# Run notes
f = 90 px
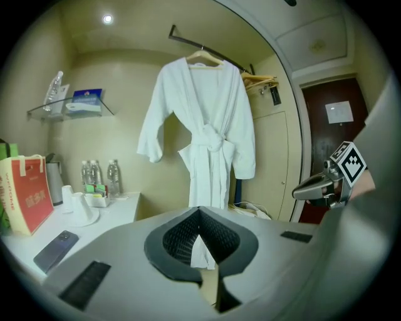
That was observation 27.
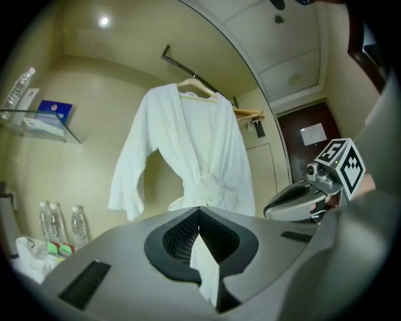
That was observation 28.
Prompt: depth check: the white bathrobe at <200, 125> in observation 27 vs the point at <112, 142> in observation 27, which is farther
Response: point at <112, 142> in observation 27

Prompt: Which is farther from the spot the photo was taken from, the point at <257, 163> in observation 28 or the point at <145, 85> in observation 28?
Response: point at <257, 163> in observation 28

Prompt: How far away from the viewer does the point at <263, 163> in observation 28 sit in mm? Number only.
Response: 688

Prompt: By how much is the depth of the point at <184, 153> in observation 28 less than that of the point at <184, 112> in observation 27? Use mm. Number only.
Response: 85

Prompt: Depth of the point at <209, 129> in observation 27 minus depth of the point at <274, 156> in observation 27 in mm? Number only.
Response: -271

